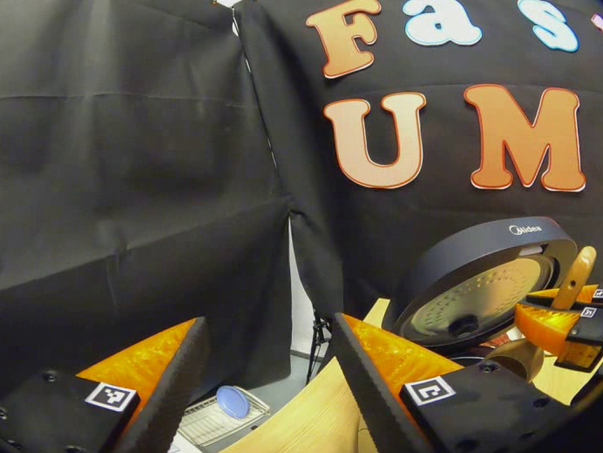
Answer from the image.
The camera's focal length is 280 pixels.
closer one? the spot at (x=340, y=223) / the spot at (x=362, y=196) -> The spot at (x=362, y=196)
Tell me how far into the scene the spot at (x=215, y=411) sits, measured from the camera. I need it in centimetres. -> About 93.4 cm
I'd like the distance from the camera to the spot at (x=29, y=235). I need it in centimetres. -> About 31.6 cm
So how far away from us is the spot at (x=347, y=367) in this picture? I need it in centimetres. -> About 12.2 cm
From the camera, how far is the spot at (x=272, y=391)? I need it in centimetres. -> About 149.7 cm
